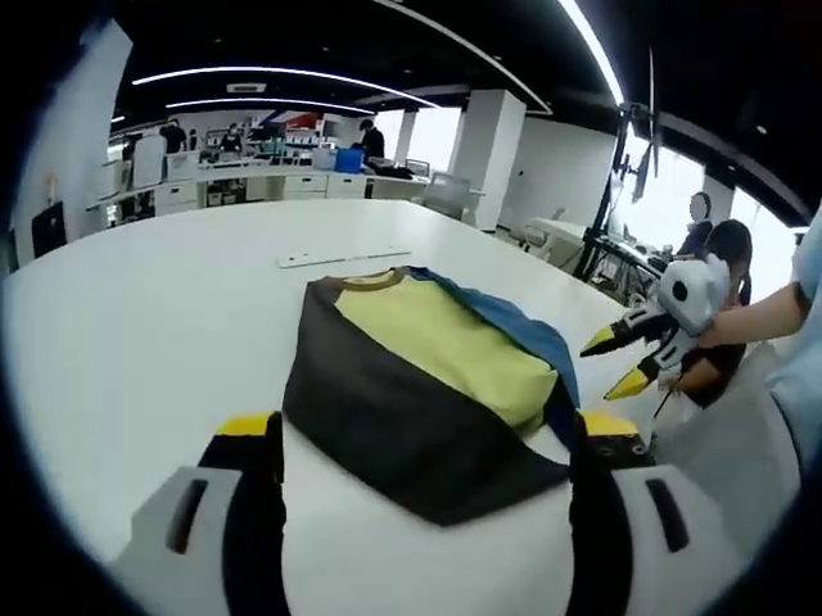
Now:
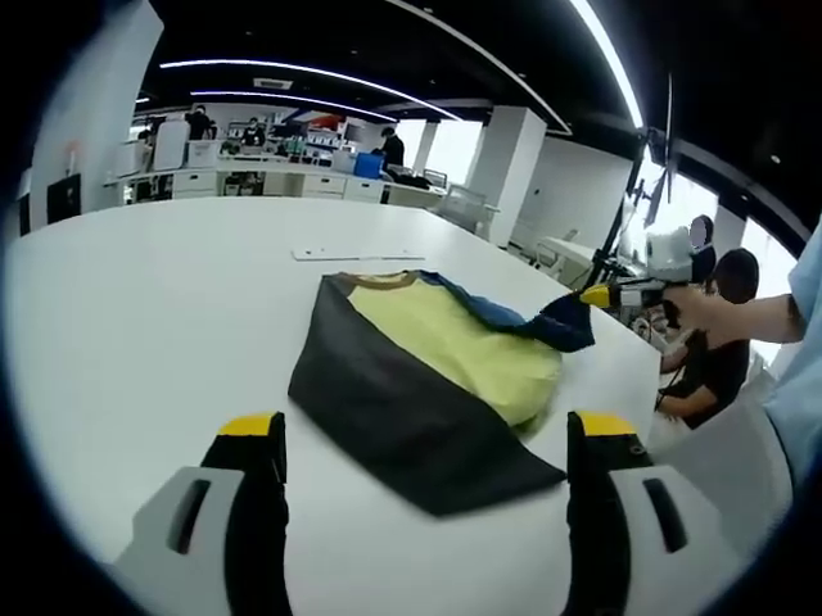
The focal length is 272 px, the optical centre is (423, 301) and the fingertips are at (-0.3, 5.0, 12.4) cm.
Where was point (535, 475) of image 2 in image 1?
[538, 477]
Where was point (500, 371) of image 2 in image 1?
[497, 370]
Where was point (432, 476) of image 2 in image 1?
[432, 485]
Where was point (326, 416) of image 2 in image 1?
[321, 432]
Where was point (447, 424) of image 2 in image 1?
[445, 430]
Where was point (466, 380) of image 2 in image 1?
[462, 382]
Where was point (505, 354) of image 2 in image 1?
[501, 351]
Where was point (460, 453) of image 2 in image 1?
[460, 460]
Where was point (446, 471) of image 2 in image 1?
[447, 480]
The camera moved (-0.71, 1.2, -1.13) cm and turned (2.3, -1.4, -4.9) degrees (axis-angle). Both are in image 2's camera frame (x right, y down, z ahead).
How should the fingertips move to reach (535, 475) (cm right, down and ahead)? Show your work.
In image 1: (538, 477)
Lens distortion: too large to triangulate
Depth by eye ~ 17.8 cm
Right of the camera ~ 9.3 cm
Down from the camera ~ 14.6 cm
From the fingertips = (right, down, depth) - fingertips = (9.3, 14.6, 17.8) - (-0.3, 5.0, 12.4) = (9.6, 9.6, 5.4) cm
If I closed now, would that point be between the fingertips? no
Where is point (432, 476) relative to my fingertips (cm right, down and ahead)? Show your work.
In image 1: (432, 485)
Lens distortion: too large to triangulate
Depth by eye ~ 16.9 cm
Right of the camera ~ 0.6 cm
Down from the camera ~ 12.9 cm
From the fingertips = (right, down, depth) - fingertips = (0.6, 12.9, 16.9) - (-0.3, 5.0, 12.4) = (0.9, 7.9, 4.5) cm
If I closed now, would that point be between the fingertips? no
